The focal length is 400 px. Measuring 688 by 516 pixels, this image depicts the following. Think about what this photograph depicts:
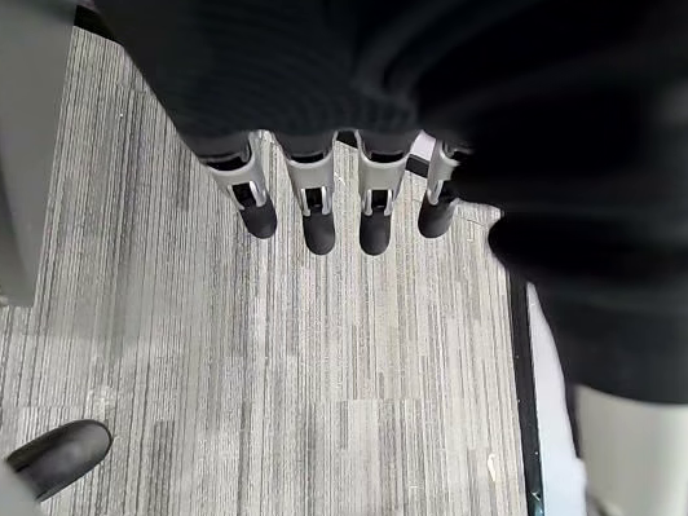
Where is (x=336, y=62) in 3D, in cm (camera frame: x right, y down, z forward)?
(-0.1, -3.2, 7.0)

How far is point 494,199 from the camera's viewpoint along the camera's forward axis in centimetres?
7.0

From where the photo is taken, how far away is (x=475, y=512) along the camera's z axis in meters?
0.847

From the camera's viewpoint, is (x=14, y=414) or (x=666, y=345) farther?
(x=14, y=414)

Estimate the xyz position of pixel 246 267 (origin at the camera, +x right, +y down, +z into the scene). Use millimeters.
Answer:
(-162, 17, 672)

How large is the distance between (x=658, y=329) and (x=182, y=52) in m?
0.088

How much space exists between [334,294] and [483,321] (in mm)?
507

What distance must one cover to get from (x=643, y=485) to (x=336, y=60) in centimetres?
9.4

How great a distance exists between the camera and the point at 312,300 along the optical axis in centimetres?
73.7

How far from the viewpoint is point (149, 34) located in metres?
0.070

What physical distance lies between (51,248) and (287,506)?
0.494 meters

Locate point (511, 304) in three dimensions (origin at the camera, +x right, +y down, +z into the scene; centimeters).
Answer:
(48.4, 13.6, 115.4)

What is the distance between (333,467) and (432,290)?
47.5 cm

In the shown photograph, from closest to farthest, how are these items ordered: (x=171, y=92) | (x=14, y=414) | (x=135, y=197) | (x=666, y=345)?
(x=666, y=345)
(x=171, y=92)
(x=14, y=414)
(x=135, y=197)

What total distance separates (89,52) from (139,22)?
701 mm

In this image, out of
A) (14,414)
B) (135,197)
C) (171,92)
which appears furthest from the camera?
(135,197)

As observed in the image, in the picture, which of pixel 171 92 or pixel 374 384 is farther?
pixel 374 384

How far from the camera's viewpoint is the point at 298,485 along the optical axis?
0.621 m

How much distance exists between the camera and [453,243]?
1083 mm

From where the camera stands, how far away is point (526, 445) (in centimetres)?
101.1

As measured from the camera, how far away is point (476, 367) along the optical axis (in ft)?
3.258

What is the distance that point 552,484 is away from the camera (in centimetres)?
94.4
